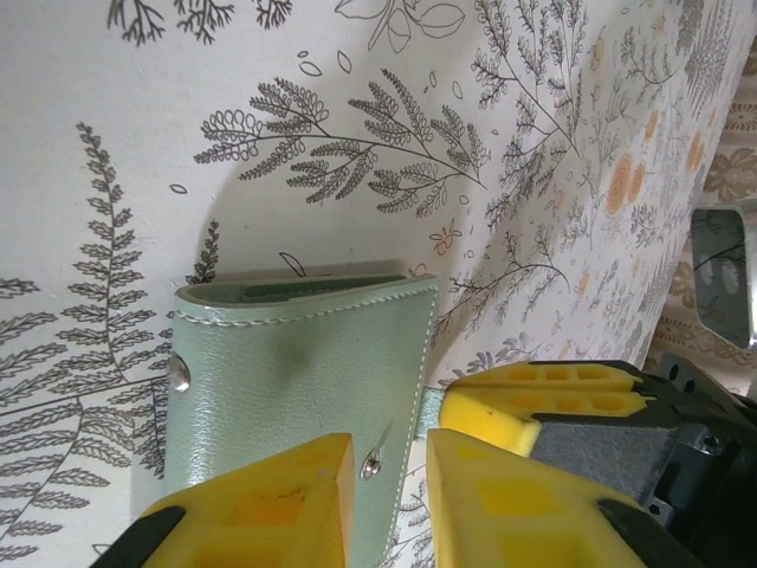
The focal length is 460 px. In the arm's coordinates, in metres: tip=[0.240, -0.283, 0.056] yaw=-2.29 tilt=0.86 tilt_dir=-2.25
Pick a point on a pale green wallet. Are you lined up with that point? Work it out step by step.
Pale green wallet: at (282, 363)
Spot straight below the gripper: (306, 401)
Error right in the image ~ -0.005 m
Error up in the image ~ 0.014 m
Image right, in the arm's axes = (cos(yaw), sin(yaw)) = (cos(-2.29), sin(-2.29)) = (-0.659, -0.752)
Image up, in the arm's axes = (-sin(yaw), cos(yaw)) = (0.752, -0.659)
Move = error right * image right + error up * image up = -0.005 * (-0.659, -0.752) + 0.014 * (0.752, -0.659) = (0.014, -0.005) m
Target = tip + move = (0.240, -0.283) + (0.014, -0.005) = (0.254, -0.288) m
Distance to move = sqrt(0.014**2 + (-0.005)**2) = 0.015 m
Lined up (within 0.02 m)? 0.015 < 0.02, so yes
